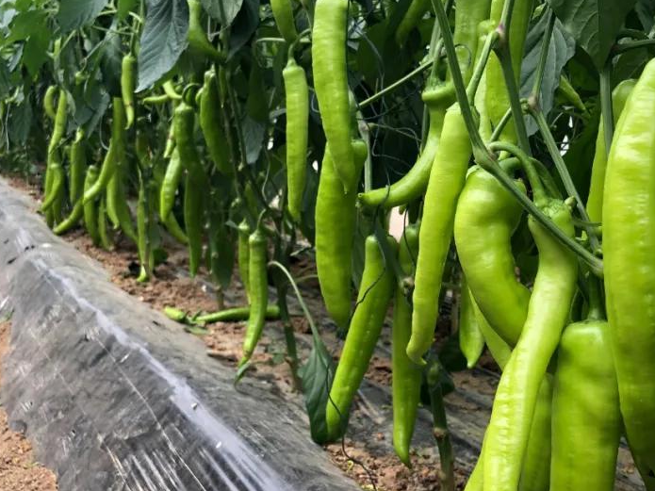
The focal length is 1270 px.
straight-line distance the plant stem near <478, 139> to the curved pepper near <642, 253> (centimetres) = 11.8
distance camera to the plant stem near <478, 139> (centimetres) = 67.4
